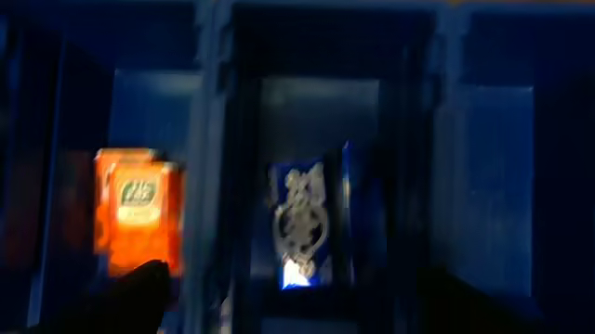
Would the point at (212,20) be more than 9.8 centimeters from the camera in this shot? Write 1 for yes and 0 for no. 1
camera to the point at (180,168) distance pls Its depth is about 18.7 centimeters.
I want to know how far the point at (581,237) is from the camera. Somewhere near 16.0 centimeters.
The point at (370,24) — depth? It's roughly 13.9 centimeters from the lens.
